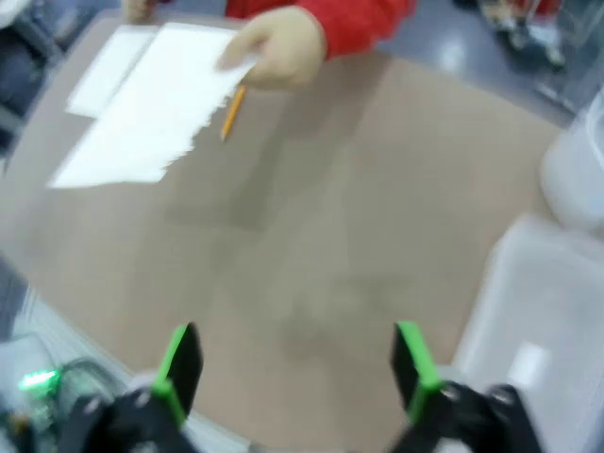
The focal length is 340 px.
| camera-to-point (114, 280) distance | 18.2 inches |
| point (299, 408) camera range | 15.2 inches |
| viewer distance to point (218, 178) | 18.2 inches |
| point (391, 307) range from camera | 15.4 inches |
